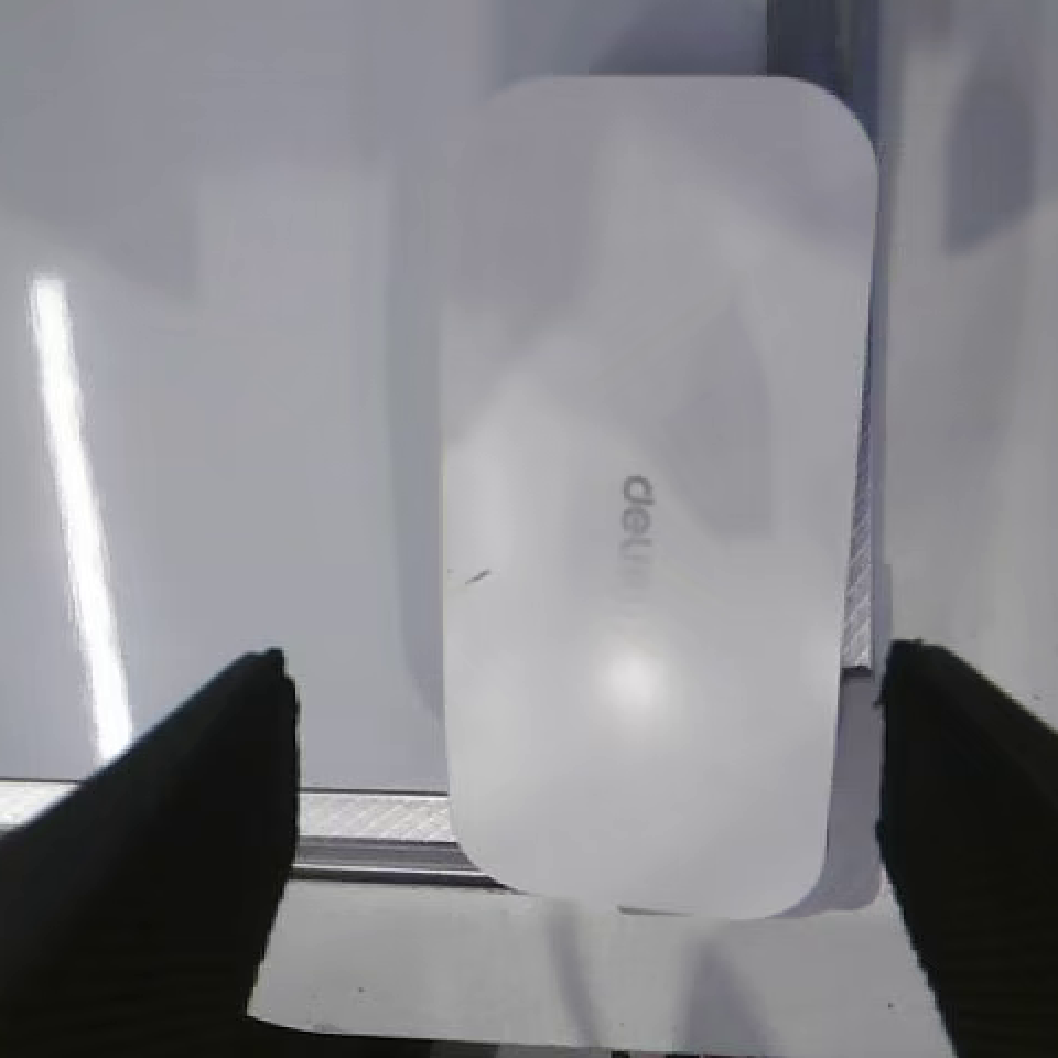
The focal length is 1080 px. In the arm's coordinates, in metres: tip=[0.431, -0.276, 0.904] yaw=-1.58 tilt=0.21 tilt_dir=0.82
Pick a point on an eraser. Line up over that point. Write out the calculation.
Eraser: pixel (644, 488)
Going straight down, the gripper lands at: (620, 582)
Gap right in the picture ≈ 0.003 m
Gap up in the picture ≈ 0.015 m
Picture right, in the arm's axes = (cos(yaw), sin(yaw)) = (cos(-1.58), sin(-1.58)) = (-0.009, -1.000)
Picture up, in the arm's axes = (-sin(yaw), cos(yaw)) = (1.000, -0.009)
Move = gap right × picture right + gap up × picture up = 0.003 × (-0.009, -1.000) + 0.015 × (1.000, -0.009) = (0.015, -0.003) m
Target = tip + move = (0.431, -0.276) + (0.015, -0.003) = (0.446, -0.279) m
Distance to move = √(0.015² + (-0.003)²) = 0.015 m
Lined up before moving (within 0.02 m)? 0.015 < 0.02, so yes
